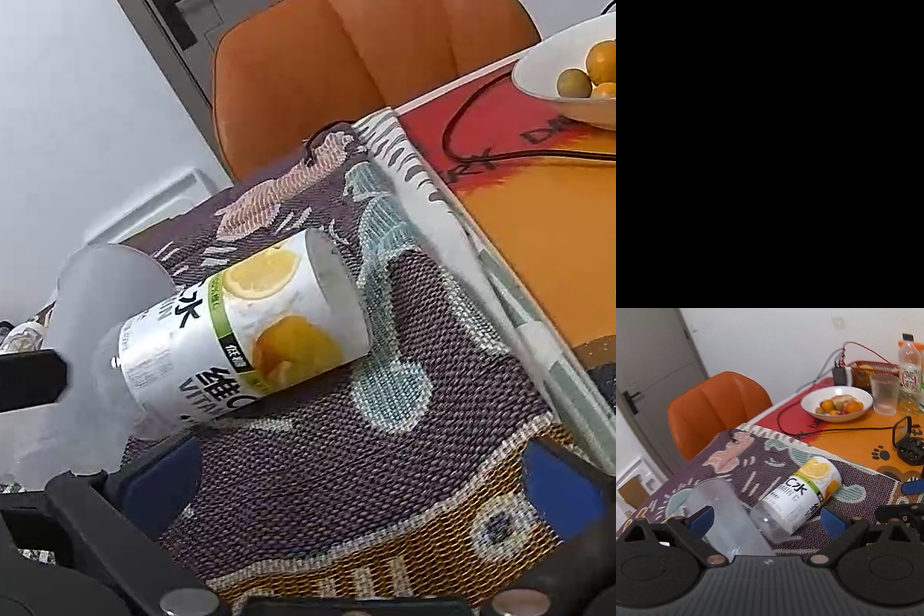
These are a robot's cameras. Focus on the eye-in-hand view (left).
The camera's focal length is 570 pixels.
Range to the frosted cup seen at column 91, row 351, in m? 0.280
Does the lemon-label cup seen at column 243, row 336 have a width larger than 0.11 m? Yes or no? No.
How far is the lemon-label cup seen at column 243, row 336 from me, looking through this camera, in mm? 226
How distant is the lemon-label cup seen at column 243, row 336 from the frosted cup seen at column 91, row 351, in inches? 4.4
